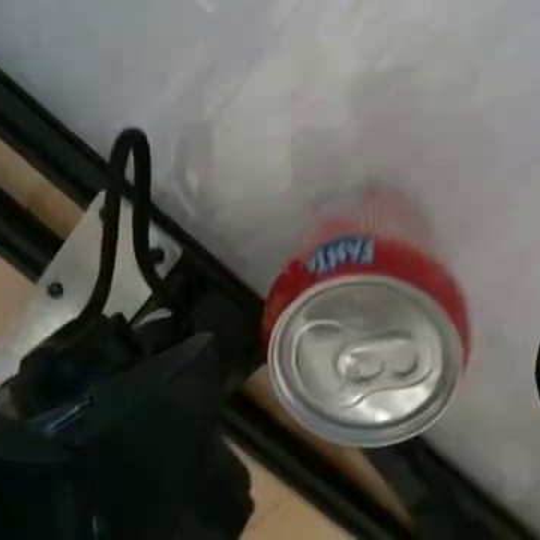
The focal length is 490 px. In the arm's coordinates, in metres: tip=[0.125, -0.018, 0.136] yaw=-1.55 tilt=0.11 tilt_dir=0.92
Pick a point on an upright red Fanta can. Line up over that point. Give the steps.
Upright red Fanta can: pixel (368, 353)
Going straight down, the gripper lands at: (364, 310)
Gap right in the picture ~ 0.002 m
Gap up in the picture ~ -0.013 m
Picture right, in the arm's axes = (cos(yaw), sin(yaw)) = (cos(-1.55), sin(-1.55)) = (0.021, -1.000)
Picture up, in the arm's axes = (-sin(yaw), cos(yaw)) = (1.000, 0.021)
Move = gap right * picture right + gap up * picture up = 0.002 * (0.021, -1.000) + (-0.013) * (1.000, 0.021) = (-0.013, -0.002) m
Goal = tip + move = (0.125, -0.018) + (-0.013, -0.002) = (0.112, -0.020) m
Length of the move = sqrt((-0.013)**2 + (-0.002)**2) = 0.013 m
Lined up to begin with (within 0.02 m)? 0.013 < 0.02, so yes
